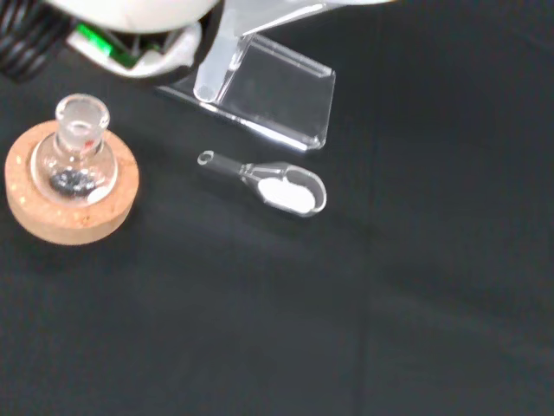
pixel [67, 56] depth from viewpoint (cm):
40.4
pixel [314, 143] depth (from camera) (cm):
46.6
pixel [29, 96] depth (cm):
37.8
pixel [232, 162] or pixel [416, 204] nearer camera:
pixel [232, 162]
